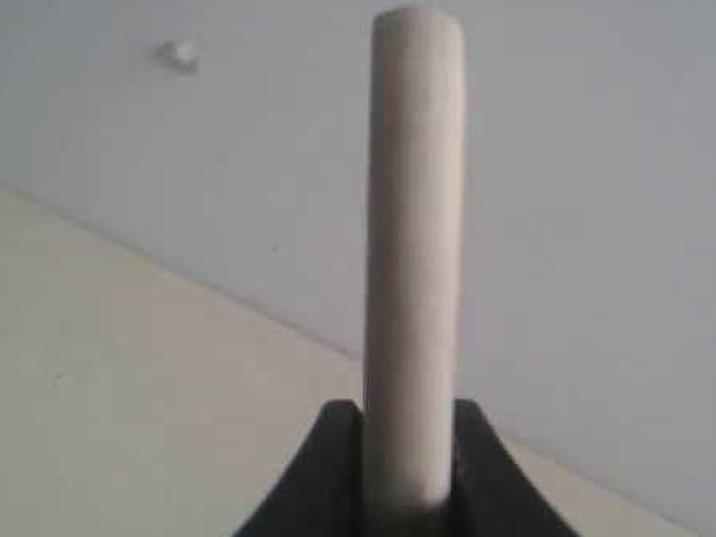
* **the paint brush at [415, 238] depth (from camera):** 8 cm
* **the surface at [215, 215] depth (from camera):** 45 cm
* **the surface at [139, 534] depth (from camera):** 32 cm
* **the surface at [488, 283] depth (from camera):** 43 cm
* **the surface at [505, 505] depth (from camera):** 9 cm
* **the surface at [39, 166] depth (from camera):** 47 cm
